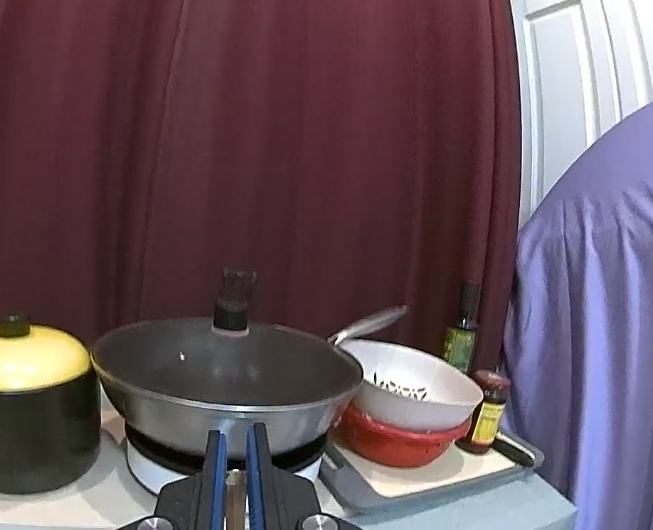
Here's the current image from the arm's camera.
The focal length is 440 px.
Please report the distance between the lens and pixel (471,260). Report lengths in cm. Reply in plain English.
In camera coordinates, pixel (471,260) has a depth of 90.0 cm.
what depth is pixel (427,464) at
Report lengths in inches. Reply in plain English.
From where the picture was taken, pixel (427,464) is about 23.5 in away.
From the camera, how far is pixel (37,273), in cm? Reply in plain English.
From the viewpoint of this photo, pixel (37,273) is 69.7 cm away.
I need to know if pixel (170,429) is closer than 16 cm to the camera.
no
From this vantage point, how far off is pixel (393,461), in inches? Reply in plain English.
The estimated depth of pixel (393,461) from the camera is 22.3 in.
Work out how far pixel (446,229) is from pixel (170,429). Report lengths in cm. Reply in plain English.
The actual distance between pixel (446,229) and pixel (170,429) is close to 77.5 cm.
